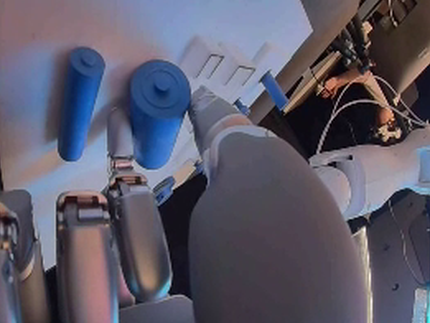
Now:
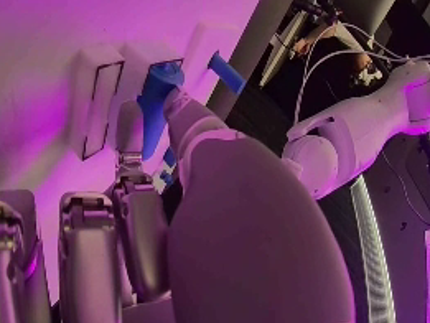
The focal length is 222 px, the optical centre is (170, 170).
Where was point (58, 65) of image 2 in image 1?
[182, 40]
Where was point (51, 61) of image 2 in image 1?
[180, 36]
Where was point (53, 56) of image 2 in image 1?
[183, 33]
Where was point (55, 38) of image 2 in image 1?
[190, 20]
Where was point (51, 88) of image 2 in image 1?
[171, 55]
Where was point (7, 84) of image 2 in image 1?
[151, 39]
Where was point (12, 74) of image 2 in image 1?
[157, 33]
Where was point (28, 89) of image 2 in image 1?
[160, 49]
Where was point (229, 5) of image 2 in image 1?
[288, 35]
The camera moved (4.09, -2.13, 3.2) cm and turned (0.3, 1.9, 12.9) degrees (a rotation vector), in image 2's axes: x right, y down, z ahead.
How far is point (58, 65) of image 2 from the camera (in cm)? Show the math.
Same point in image 1: (182, 40)
Lens distortion: too large to triangulate
Estimated depth ≈ 9.0 cm
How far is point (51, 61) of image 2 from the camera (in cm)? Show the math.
Same point in image 1: (180, 36)
Lens distortion: too large to triangulate
Estimated depth ≈ 8.6 cm
